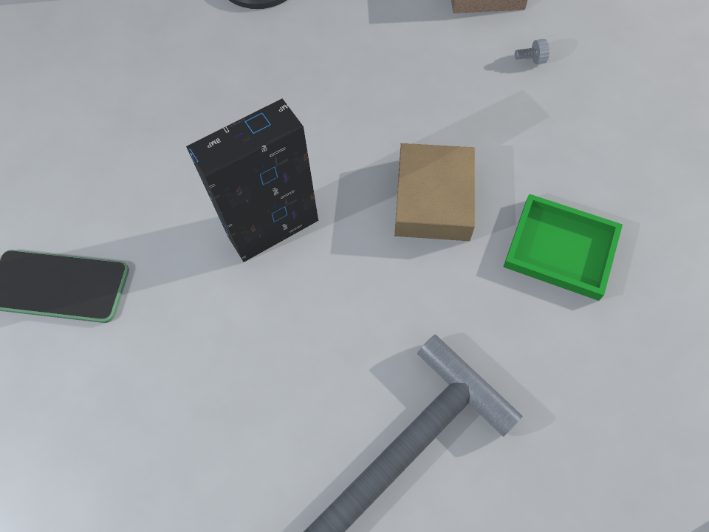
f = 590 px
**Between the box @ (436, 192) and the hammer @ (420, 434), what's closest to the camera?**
The hammer

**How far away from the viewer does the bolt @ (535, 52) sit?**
73.5 cm

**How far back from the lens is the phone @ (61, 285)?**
62.6 cm

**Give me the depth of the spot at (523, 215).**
64.1 cm

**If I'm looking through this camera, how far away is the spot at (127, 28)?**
79.4 cm

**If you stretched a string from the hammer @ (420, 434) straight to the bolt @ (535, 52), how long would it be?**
49.1 cm

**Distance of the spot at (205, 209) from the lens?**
67.1 cm

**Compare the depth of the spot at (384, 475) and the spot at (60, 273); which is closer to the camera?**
The spot at (384, 475)

